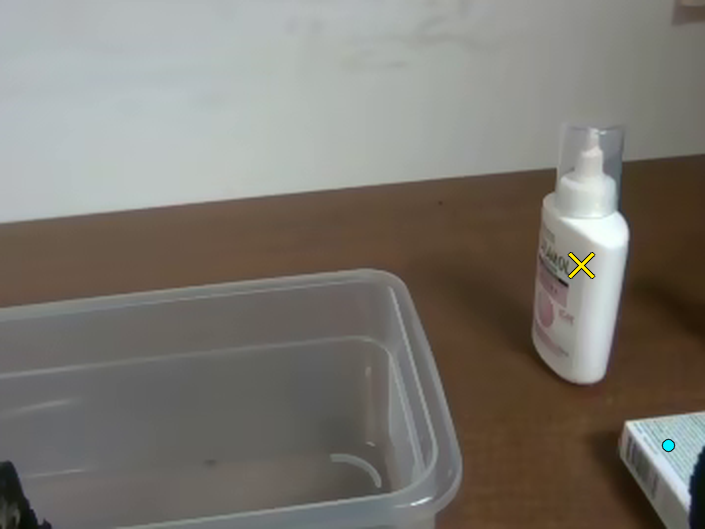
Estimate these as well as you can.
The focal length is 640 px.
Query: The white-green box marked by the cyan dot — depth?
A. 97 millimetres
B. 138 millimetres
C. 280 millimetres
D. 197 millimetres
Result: C
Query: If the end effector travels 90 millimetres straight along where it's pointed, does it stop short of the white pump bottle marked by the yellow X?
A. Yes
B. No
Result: A
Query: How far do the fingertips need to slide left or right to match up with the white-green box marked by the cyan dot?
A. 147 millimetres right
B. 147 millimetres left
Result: A
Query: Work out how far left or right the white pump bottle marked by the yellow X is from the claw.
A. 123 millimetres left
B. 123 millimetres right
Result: B
